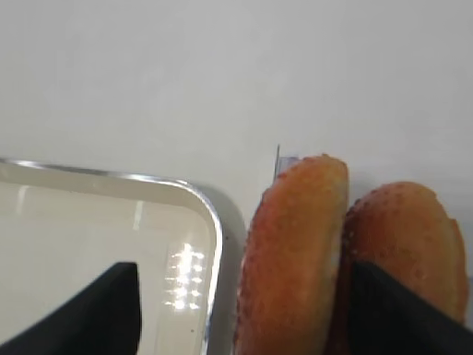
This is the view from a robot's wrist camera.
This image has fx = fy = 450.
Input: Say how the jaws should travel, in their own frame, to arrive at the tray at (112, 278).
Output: 0.031 m left / 0.012 m up / 0.013 m back
